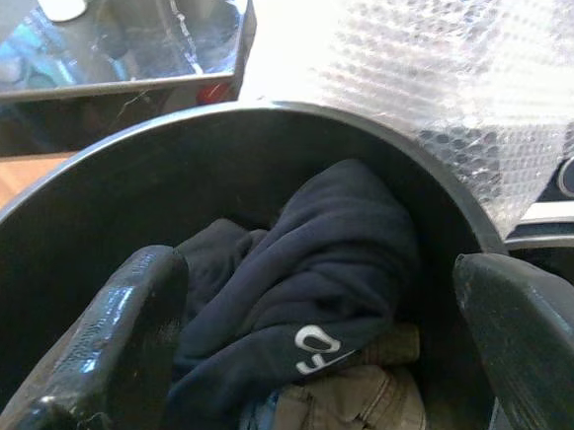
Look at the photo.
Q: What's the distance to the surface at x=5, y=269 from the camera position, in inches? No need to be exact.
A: around 9 in
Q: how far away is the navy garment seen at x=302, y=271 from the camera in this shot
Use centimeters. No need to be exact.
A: around 24 cm
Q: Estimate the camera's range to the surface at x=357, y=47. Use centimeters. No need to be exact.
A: around 21 cm
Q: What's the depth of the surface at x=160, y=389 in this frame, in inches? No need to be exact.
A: around 3 in
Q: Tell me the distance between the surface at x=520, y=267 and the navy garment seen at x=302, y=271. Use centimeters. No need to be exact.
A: around 17 cm
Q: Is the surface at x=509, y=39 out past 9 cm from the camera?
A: yes
